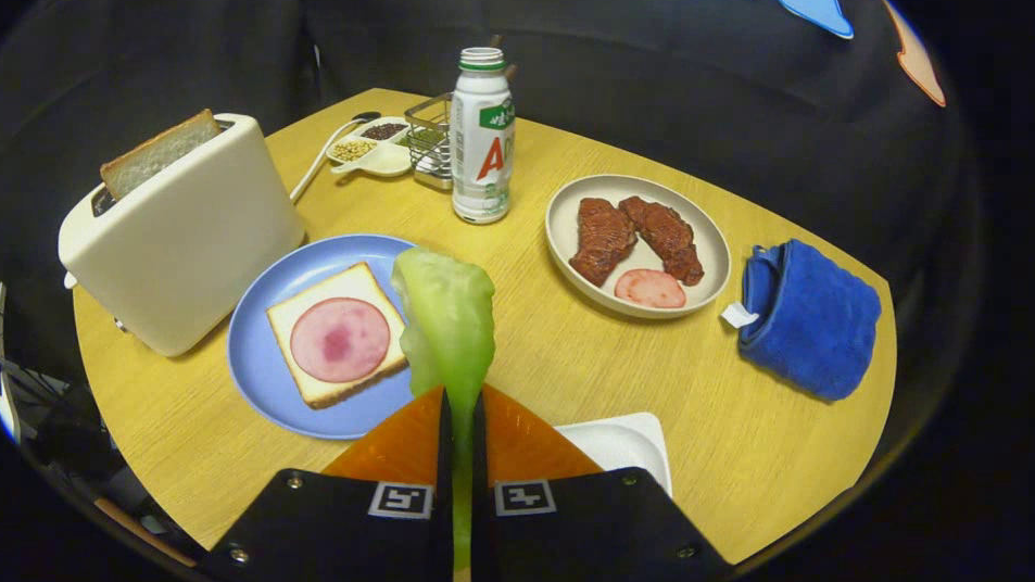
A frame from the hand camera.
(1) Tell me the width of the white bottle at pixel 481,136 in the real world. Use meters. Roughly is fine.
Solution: 0.06 meters
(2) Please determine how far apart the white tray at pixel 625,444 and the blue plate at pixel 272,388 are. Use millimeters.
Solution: 268 millimeters
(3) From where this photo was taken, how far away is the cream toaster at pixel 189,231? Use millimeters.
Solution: 228 millimeters
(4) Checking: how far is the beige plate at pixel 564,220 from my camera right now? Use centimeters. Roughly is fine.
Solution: 38 centimeters
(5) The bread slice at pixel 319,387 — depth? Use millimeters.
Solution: 223 millimeters
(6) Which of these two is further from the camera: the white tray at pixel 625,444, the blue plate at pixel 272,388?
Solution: the blue plate
